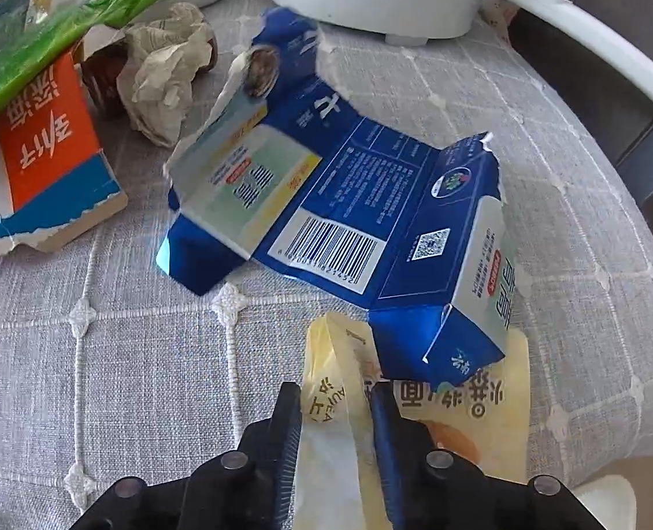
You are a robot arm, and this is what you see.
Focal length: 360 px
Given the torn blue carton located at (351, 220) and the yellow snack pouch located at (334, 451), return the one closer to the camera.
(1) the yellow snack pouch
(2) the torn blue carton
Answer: 1
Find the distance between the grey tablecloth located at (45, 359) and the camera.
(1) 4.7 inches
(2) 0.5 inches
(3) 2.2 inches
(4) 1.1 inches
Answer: 1
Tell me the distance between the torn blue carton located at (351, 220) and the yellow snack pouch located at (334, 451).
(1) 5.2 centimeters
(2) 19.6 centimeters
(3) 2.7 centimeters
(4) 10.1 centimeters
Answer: 4
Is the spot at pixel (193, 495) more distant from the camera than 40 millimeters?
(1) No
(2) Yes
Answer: 2
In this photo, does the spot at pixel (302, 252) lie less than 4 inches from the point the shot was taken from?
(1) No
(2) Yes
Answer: 1
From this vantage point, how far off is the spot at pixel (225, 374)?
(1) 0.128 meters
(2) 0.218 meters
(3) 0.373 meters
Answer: 1
